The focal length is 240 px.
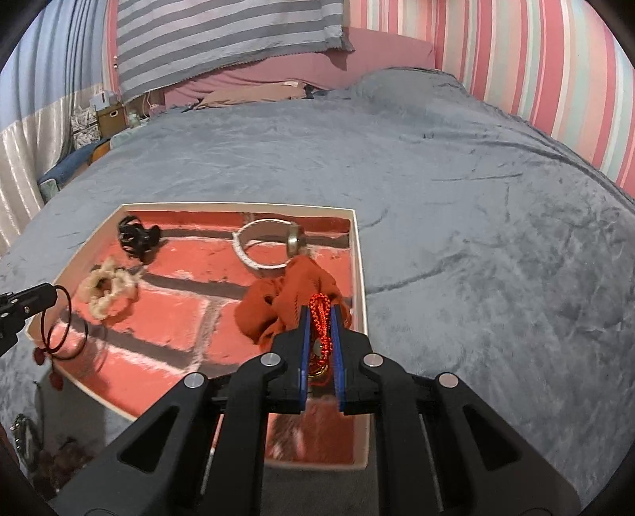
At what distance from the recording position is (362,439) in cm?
10.2

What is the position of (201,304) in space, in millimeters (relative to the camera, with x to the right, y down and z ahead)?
(-104, 46, 200)

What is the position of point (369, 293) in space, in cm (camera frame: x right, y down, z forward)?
(4.8, 3.7, 21.7)

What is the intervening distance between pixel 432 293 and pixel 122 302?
0.308 m

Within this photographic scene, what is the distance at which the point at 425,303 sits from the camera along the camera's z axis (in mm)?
202

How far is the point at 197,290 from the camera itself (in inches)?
8.32

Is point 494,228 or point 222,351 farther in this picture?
point 494,228

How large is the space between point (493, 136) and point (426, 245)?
14.94 inches

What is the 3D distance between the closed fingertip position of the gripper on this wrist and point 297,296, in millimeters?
18

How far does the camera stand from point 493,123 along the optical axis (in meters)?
0.417

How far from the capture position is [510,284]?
0.195 metres

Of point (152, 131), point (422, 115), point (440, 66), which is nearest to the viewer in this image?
point (422, 115)

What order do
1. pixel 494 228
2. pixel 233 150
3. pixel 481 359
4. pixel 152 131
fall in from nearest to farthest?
pixel 481 359 → pixel 494 228 → pixel 233 150 → pixel 152 131

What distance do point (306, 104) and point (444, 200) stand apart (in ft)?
3.119

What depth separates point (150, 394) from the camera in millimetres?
130

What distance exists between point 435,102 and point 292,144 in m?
0.515

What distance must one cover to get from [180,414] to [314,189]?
1.138 feet

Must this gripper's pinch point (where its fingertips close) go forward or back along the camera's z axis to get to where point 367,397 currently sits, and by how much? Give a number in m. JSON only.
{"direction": "back", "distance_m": 0.068}

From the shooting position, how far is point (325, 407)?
0.463 feet

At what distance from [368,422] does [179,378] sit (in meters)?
0.137

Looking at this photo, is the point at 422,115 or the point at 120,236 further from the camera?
the point at 422,115

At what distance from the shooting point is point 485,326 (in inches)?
6.74

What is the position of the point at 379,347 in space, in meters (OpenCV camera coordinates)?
(0.047, 0.073, 0.174)

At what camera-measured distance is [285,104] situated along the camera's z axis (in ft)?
3.286

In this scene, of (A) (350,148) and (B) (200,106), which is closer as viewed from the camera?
(A) (350,148)

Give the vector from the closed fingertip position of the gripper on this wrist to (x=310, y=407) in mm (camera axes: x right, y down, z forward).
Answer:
(-6, 67, 11)

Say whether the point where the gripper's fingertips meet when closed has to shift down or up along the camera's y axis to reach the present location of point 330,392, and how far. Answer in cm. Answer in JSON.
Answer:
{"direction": "down", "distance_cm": 5.9}
